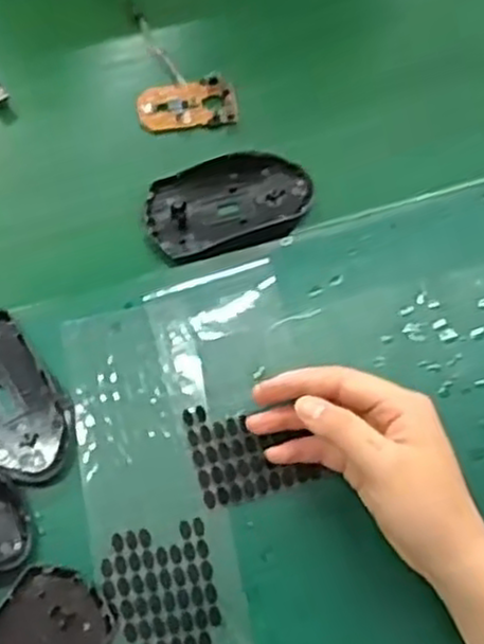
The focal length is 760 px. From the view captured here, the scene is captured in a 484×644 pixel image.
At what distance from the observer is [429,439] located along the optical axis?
408 millimetres

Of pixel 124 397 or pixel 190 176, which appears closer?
pixel 124 397

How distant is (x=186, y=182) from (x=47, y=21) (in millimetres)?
186

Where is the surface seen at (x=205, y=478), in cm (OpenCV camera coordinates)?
(-2.3, 9.3, 44.9)

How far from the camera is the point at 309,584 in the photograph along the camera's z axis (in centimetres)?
43.8

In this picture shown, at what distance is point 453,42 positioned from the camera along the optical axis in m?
1.262

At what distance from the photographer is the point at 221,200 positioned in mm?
528

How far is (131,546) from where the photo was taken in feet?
1.427

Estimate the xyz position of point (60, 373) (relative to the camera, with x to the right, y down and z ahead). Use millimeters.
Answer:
(-114, 33, 465)

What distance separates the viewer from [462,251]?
0.522 metres

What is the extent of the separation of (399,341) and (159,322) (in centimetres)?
15.3

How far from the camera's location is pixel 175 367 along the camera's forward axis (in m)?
0.469

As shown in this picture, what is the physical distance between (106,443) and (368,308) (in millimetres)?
188

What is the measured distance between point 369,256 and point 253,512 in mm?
185

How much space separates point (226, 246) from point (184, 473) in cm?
16.0

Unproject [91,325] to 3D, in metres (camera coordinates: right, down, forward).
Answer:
(-0.096, 0.003, 0.476)

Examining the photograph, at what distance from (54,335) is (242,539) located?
170mm

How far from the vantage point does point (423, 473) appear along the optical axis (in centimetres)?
39.2

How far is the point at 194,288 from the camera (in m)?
0.483
